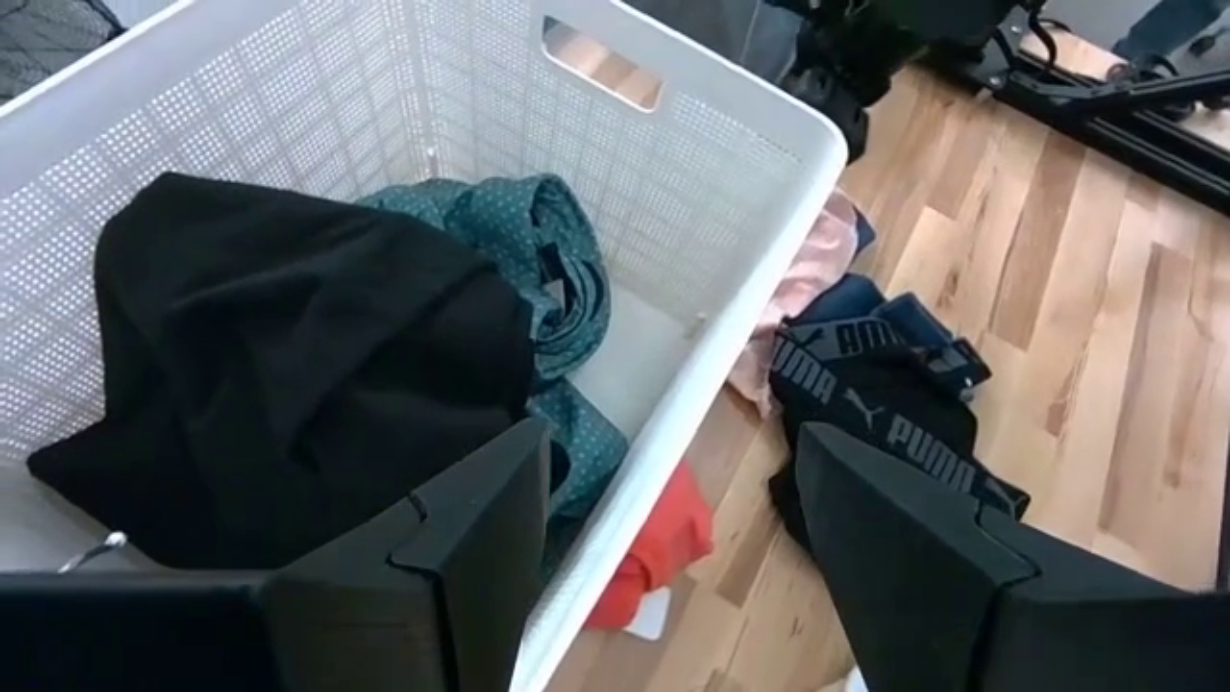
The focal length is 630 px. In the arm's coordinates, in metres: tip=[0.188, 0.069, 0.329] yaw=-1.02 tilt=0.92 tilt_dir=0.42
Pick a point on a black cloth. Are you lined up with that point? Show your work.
Black cloth: at (291, 366)
Going straight down, the gripper lands at: (592, 590)
Offset right in the picture ~ -0.124 m
Offset up in the picture ~ 0.088 m
Picture right, in the arm's axes = (cos(yaw), sin(yaw)) = (cos(-1.02), sin(-1.02)) = (0.523, -0.852)
Picture up, in the arm's axes = (-sin(yaw), cos(yaw)) = (0.852, 0.523)
Move = offset right * picture right + offset up * picture up = -0.124 * (0.523, -0.852) + 0.088 * (0.852, 0.523) = (0.010, 0.152) m
New position = tip + move = (0.188, 0.069) + (0.010, 0.152) = (0.198, 0.221) m
Length of the move = sqrt(0.010**2 + 0.152**2) = 0.152 m
Lined up (within 0.02 m)? 0.152 >= 0.02, so no
